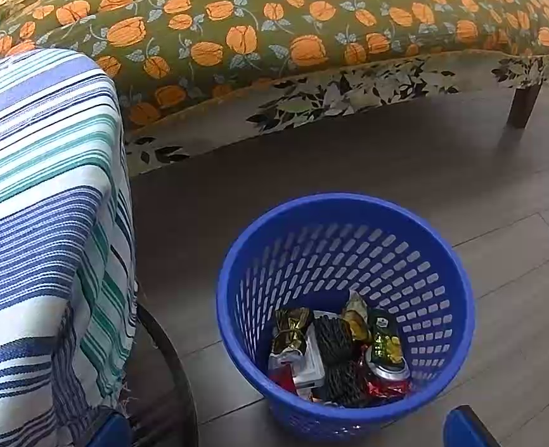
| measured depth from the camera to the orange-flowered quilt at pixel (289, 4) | 18.9 in |
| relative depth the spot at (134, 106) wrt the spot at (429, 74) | -9.4 in |
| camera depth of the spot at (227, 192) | 31.9 in |
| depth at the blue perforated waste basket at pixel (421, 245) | 16.1 in |
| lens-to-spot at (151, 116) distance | 19.1 in |
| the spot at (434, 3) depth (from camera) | 20.8 in |
